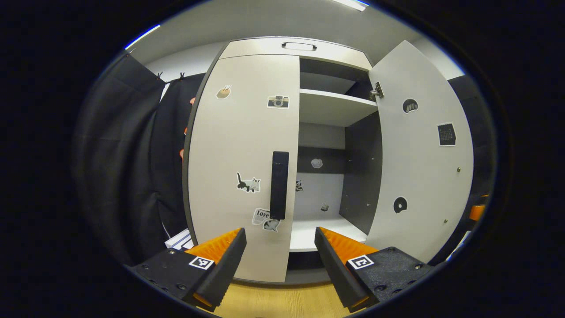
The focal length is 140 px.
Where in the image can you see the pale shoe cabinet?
[260,46]

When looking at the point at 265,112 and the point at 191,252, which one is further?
the point at 265,112

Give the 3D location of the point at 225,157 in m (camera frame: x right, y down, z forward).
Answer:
(-0.126, -0.009, 0.298)

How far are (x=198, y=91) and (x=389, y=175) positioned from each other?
0.569 m

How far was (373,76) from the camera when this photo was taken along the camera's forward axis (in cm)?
29.6

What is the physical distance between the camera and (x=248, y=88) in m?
0.308

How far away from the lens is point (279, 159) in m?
0.271

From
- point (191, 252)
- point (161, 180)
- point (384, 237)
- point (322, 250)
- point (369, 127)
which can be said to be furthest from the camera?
point (161, 180)

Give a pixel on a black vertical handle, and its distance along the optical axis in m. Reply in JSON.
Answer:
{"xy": [280, 184], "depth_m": 0.270}

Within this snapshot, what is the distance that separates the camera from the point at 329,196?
0.584 metres

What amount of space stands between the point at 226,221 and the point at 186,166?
0.592ft

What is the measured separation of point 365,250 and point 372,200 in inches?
13.44

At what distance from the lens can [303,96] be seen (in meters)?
0.339

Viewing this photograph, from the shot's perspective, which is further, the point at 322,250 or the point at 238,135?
the point at 238,135

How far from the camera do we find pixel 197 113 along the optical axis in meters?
0.298

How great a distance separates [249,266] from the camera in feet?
0.968

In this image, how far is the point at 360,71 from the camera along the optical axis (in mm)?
334

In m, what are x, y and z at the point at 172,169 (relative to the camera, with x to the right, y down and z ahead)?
(-0.731, 0.071, 0.741)

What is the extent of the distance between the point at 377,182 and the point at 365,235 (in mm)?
204
